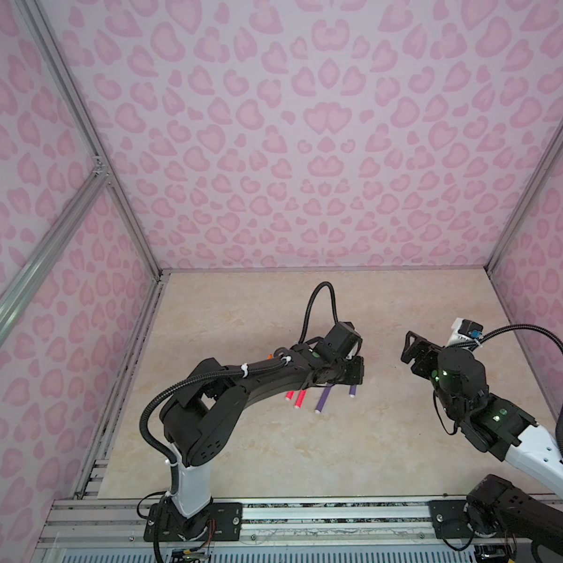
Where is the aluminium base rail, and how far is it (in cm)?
(115, 523), 76.4 cm
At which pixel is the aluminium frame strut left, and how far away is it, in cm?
(99, 174), 91.5 cm
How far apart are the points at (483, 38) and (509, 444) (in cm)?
82.1
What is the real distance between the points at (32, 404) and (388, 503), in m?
0.788
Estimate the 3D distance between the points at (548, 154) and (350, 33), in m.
0.603
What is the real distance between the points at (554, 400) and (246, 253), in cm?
102.3
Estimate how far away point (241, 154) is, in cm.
95.1
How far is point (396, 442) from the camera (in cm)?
85.9
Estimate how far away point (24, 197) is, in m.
0.711
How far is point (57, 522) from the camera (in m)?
0.773
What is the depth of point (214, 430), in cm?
47.6
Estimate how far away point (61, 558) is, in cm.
71.4
